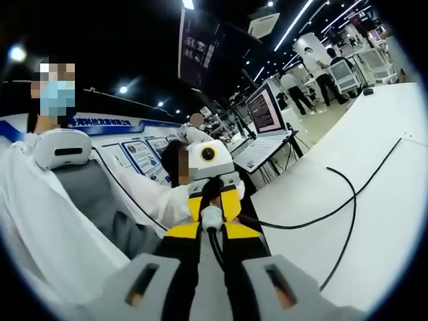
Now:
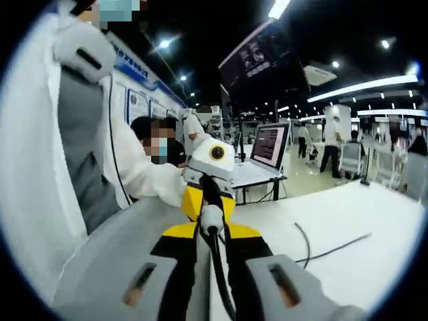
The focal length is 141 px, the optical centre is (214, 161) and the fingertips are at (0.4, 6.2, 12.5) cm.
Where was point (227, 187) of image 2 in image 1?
[232, 179]
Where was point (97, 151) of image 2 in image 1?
[122, 208]
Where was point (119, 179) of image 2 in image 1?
[152, 219]
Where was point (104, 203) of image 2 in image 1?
[148, 243]
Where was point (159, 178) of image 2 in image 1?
[182, 200]
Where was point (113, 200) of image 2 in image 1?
[155, 237]
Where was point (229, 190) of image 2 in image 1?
[234, 181]
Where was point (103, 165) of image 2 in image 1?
[133, 215]
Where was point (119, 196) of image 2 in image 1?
[159, 231]
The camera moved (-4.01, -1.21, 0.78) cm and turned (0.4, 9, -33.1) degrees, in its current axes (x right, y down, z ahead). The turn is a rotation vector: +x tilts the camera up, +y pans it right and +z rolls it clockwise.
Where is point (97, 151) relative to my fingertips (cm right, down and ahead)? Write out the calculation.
Match in image 1: (122, 208)
Lens distortion: too large to triangulate
Depth ≈ 21.4 cm
Right of the camera ≈ -23.7 cm
Down from the camera ≈ -1.9 cm
From the fingertips = (right, down, depth) - fingertips = (-23.7, -1.9, 21.4) - (0.4, 6.2, 12.5) = (-24.1, -8.1, 8.9) cm
Between the fingers? no
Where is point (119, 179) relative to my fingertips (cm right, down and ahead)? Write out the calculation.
Match in image 1: (152, 219)
Lens distortion: too large to triangulate
Depth ≈ 25.0 cm
Right of the camera ≈ -20.3 cm
Down from the camera ≈ 4.0 cm
From the fingertips = (right, down, depth) - fingertips = (-20.3, 4.0, 25.0) - (0.4, 6.2, 12.5) = (-20.7, -2.2, 12.5) cm
Between the fingers? no
